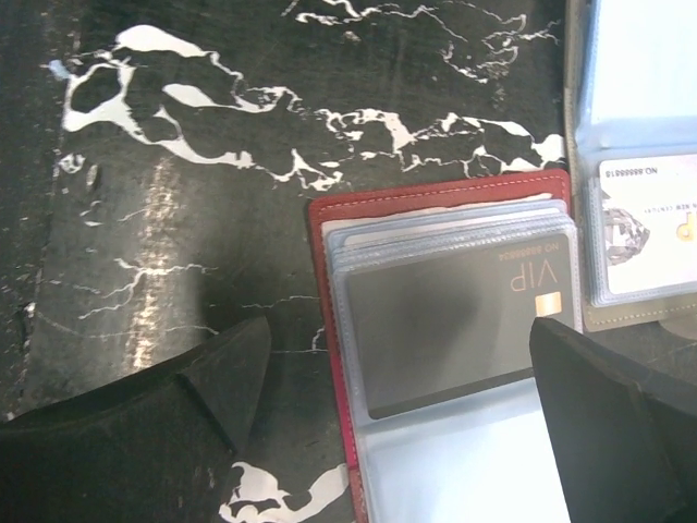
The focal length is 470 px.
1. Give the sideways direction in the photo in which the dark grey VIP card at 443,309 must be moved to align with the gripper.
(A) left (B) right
A
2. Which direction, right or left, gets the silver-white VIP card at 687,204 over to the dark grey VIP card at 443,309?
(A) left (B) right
A
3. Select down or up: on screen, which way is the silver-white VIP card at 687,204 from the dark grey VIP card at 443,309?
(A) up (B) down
A
